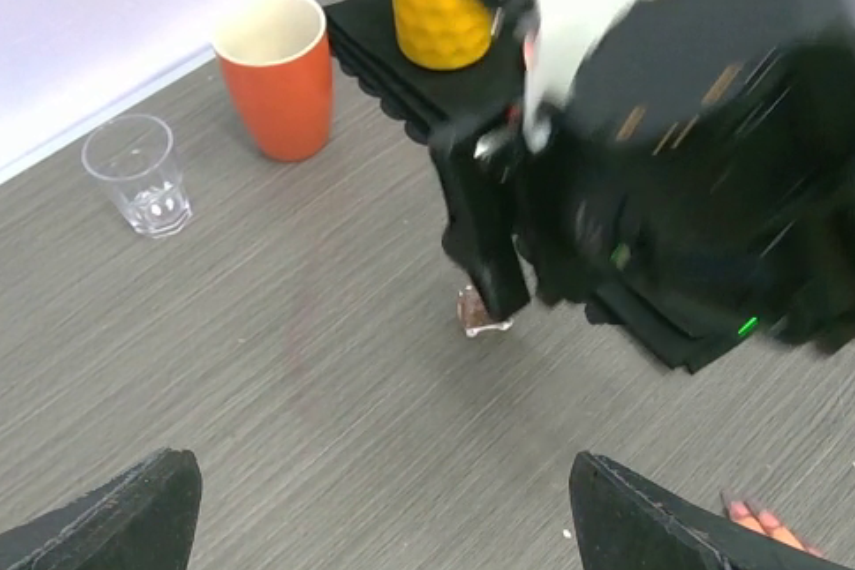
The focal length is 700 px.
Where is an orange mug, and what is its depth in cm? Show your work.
Pixel: (271, 46)
Edge pixels: (229, 95), (330, 61)
Apparent size = sqrt((330 - 229)^2 + (95 - 61)^2) = 107 px
True size: about 7.7 cm
Depth = focal length * true size / apparent size = 700 * 7.7 / 107 = 50.4 cm
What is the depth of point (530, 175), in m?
0.274
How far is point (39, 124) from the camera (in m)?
0.591
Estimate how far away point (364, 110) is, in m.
0.585
